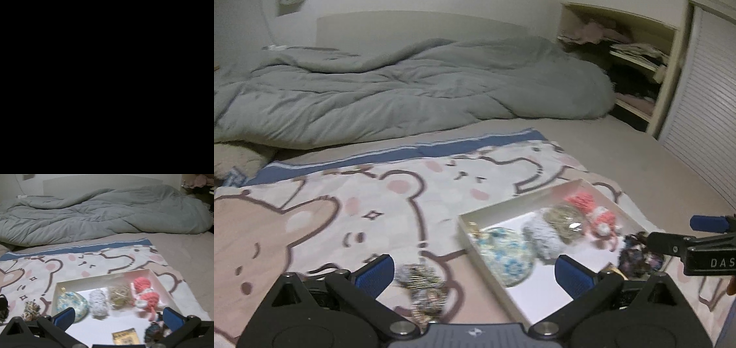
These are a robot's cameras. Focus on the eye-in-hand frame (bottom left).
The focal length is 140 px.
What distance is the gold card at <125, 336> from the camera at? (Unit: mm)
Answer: Estimated at 266 millimetres.
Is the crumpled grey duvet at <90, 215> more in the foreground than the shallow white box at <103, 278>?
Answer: Nope.
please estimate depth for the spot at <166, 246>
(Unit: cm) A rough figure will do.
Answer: Depth: 69 centimetres.
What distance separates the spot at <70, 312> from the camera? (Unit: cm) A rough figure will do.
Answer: That's 12 centimetres.
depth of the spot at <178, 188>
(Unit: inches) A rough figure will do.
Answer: The spot at <178, 188> sits about 48 inches away.
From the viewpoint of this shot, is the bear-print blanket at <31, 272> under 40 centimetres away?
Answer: Nope.
